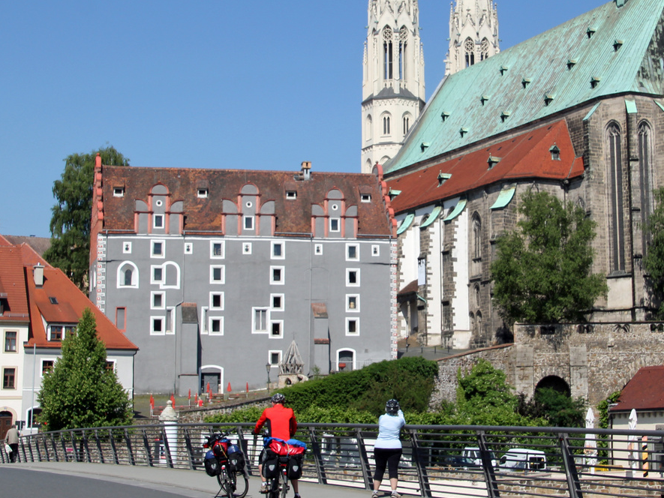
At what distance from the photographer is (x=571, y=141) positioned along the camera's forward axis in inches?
2968

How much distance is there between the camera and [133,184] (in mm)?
69435

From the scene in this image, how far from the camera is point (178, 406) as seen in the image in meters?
60.7

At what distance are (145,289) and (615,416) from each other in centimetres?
2621

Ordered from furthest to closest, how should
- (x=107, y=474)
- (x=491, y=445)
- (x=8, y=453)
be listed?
(x=8, y=453) > (x=107, y=474) > (x=491, y=445)

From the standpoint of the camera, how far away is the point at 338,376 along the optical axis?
57.6 meters

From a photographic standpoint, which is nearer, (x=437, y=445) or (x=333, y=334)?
(x=437, y=445)

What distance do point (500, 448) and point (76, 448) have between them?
20436 millimetres

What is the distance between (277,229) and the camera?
69.2m

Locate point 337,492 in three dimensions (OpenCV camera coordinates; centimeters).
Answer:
(9, 369, 1945)

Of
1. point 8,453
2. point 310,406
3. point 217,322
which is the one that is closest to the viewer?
point 8,453

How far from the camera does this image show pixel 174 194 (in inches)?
2729

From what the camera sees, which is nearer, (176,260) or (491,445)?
(491,445)

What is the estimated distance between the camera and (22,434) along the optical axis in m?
53.2

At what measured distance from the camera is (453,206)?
79.6m

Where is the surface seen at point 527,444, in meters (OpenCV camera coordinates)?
(3.30, 3.29, 21.31)

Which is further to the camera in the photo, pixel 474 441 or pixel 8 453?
pixel 8 453

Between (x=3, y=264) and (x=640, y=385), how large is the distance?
32.2 meters

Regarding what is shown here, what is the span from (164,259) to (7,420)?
12.0 metres

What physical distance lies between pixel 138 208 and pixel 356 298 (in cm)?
1265

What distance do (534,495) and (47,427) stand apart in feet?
124

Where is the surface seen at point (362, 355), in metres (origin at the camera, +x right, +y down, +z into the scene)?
(1.63, 5.70, 68.47)

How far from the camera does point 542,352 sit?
198ft
